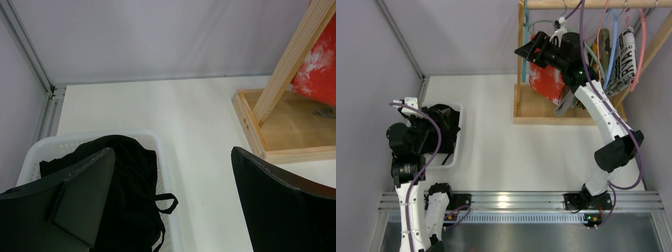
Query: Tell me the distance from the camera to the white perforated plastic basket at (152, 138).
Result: 44 cm
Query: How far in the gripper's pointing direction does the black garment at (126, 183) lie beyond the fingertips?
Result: 6 cm
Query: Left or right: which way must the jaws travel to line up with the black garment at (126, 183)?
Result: Left
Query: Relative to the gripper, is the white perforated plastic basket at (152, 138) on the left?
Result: Yes
